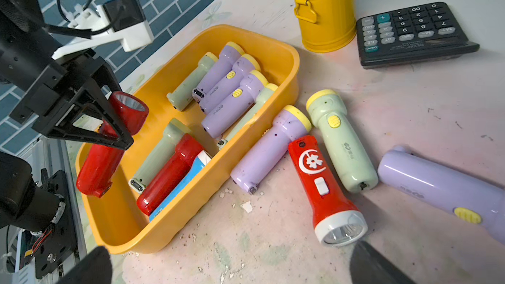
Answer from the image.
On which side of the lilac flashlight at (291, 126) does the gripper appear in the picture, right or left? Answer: Left.
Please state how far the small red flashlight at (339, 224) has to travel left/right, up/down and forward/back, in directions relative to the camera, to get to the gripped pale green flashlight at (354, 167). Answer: Right by 0.031 metres; up by 0.043 metres; forward by 0.034 metres.
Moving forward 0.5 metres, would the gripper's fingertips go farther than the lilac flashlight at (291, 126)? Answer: Yes.
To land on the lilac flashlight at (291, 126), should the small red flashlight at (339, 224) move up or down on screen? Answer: Up.
